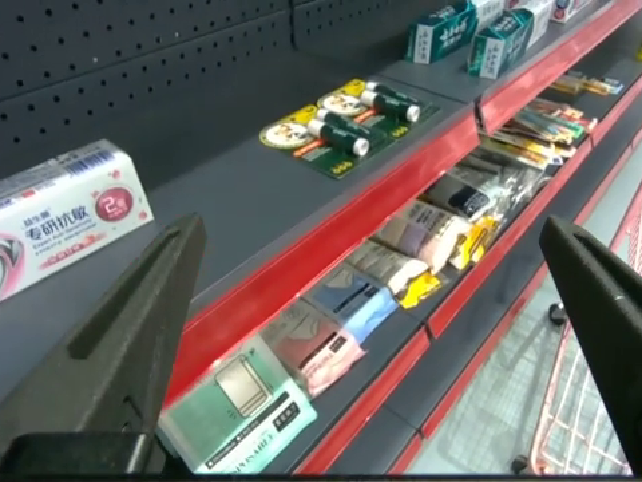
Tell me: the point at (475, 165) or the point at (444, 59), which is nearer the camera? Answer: the point at (444, 59)
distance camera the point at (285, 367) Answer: 67.7 cm
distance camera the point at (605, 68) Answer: 146.7 cm
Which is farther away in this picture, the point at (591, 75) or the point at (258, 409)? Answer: the point at (591, 75)
